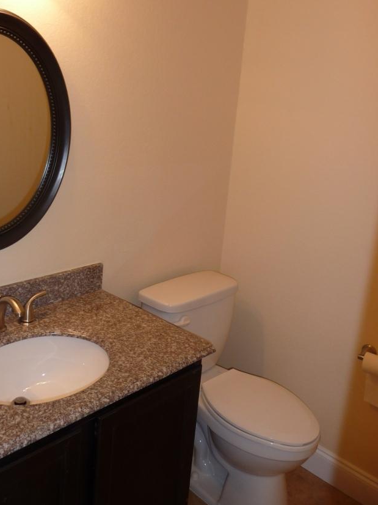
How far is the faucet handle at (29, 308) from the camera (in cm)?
164.6
